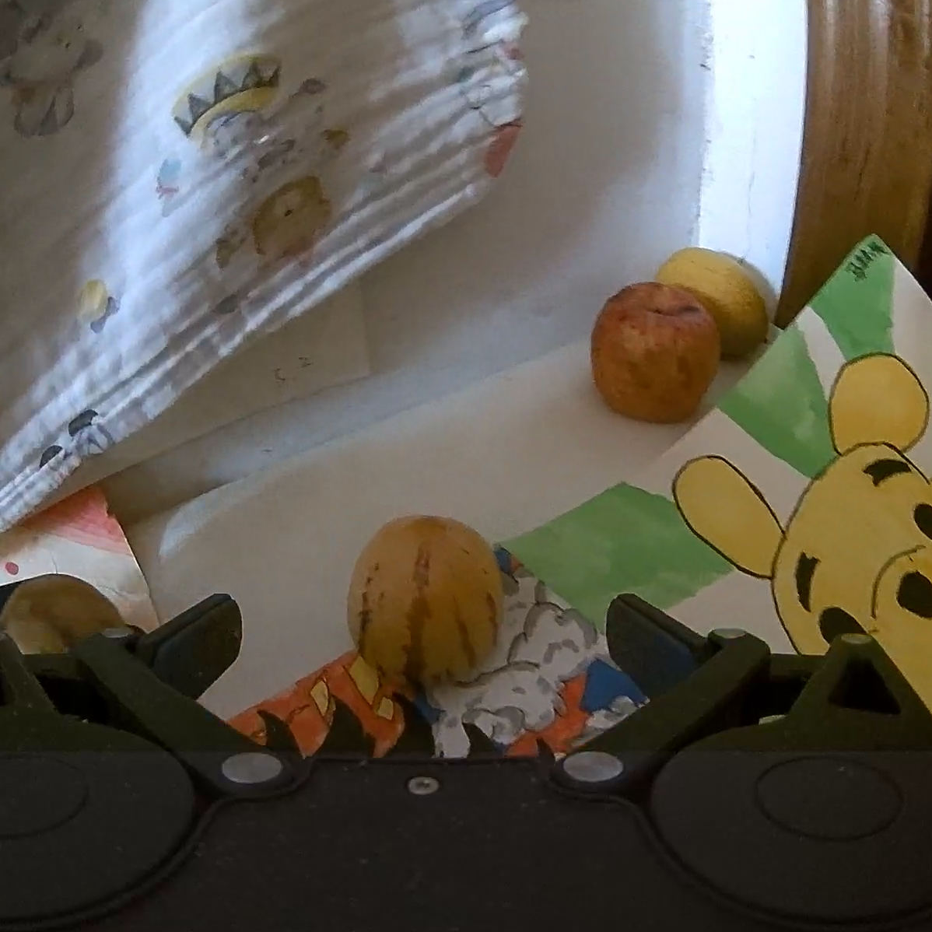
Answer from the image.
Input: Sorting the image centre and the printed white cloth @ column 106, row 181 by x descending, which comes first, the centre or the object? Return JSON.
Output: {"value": "the centre"}
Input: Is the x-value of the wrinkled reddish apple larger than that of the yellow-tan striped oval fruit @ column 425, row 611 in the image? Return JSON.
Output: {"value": "yes"}
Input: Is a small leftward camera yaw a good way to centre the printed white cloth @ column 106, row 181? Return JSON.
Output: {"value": "yes"}
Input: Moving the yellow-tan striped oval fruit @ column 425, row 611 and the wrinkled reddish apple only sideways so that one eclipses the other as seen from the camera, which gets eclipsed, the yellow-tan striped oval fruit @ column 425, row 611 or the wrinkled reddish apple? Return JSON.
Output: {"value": "the wrinkled reddish apple"}
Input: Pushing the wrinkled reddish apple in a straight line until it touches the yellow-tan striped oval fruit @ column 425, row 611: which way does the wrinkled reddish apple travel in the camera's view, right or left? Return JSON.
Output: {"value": "left"}
